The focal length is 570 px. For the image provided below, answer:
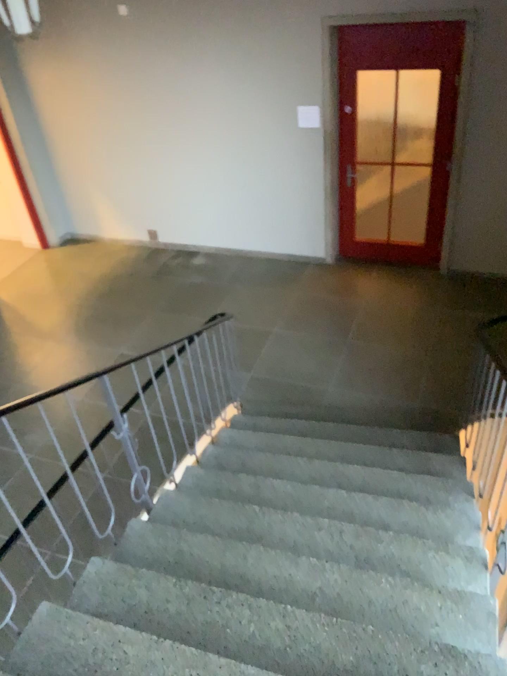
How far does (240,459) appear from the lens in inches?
140

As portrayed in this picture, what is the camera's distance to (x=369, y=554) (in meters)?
2.56

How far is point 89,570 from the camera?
2283 mm

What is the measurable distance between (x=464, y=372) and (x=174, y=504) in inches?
105

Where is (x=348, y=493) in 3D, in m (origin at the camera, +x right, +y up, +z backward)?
(0.53, -0.89, -3.10)

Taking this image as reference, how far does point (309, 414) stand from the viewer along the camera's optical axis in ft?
14.4

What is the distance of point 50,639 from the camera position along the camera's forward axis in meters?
1.94

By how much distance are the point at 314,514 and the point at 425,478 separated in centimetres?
79

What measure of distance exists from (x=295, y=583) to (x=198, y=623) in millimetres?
446

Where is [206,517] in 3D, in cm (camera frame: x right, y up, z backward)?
(-23, -93, -282)

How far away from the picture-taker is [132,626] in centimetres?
213

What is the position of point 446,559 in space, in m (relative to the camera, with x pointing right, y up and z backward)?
(0.87, -1.02, -2.53)

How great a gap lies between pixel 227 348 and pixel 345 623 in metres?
2.51

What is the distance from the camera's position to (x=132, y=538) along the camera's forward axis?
8.54 ft

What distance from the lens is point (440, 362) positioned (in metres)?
4.85

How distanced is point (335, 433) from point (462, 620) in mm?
1919

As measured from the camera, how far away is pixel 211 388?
13.6 feet
